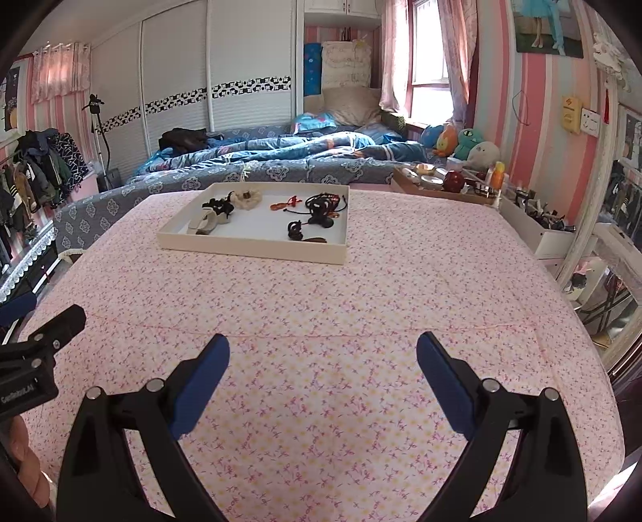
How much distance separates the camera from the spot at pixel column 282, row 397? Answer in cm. 20.1 centimeters
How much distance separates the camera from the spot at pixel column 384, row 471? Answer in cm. 14.3 centimeters
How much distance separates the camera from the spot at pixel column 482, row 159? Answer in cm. 89.0 centimeters
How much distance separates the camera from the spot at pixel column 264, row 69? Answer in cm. 200.9 centimeters
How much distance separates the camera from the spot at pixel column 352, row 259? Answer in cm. 36.8 centimeters
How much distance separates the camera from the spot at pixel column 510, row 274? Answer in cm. 34.6 centimeters
